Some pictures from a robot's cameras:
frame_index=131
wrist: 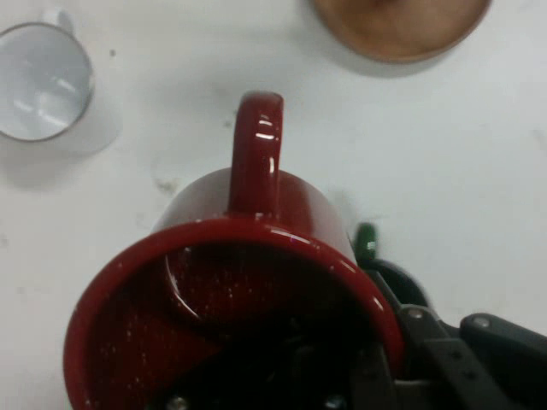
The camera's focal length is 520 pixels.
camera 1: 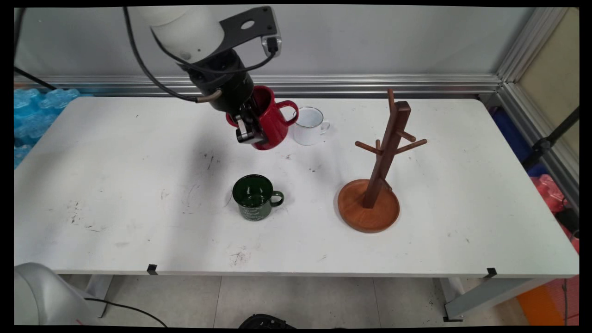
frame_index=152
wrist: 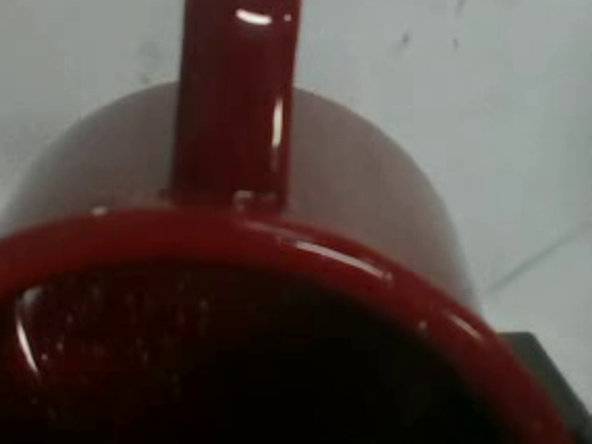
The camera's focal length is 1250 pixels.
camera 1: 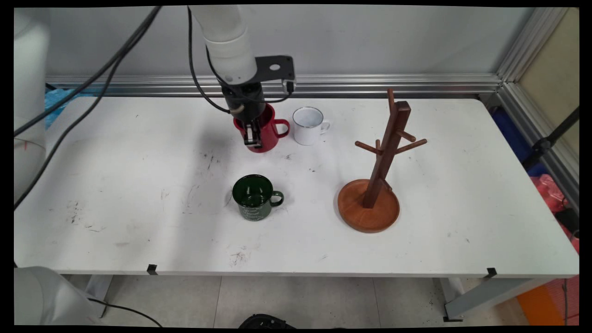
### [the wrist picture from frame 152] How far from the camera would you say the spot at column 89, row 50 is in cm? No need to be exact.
It's 30 centimetres away.

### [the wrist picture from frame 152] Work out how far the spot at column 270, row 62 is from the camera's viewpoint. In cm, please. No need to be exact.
It's about 12 centimetres away.

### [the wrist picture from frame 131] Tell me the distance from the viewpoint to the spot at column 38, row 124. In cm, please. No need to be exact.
I'd say 43 centimetres.

